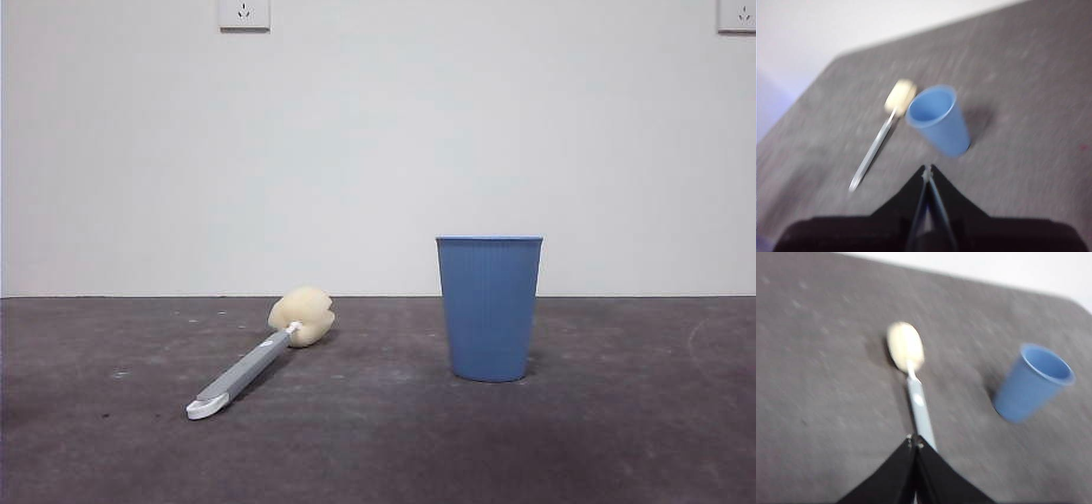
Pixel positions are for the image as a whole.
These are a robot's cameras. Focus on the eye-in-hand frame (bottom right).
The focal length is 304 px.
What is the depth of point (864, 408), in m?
0.408
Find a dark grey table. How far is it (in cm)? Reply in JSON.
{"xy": [782, 370], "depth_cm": 40.6}
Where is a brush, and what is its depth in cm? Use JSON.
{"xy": [912, 380], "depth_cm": 45.3}
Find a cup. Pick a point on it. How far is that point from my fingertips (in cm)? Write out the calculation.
Where the fingertips would meet: at (915, 445), depth: about 13.3 cm
Cup: at (1031, 382), depth: about 43.3 cm
Ahead = object depth - fingertip depth = 43.3 - 13.3 = 30.0 cm
Right of the fingertips: about 16.5 cm
Down from the fingertips: about -2.9 cm
Total distance = sqrt(ahead^2 + right^2 + down^2) = sqrt(30.0^2 + 16.5^2 + (-2.9)^2) = 34.4 cm
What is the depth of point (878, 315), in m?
0.586
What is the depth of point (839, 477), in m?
0.325
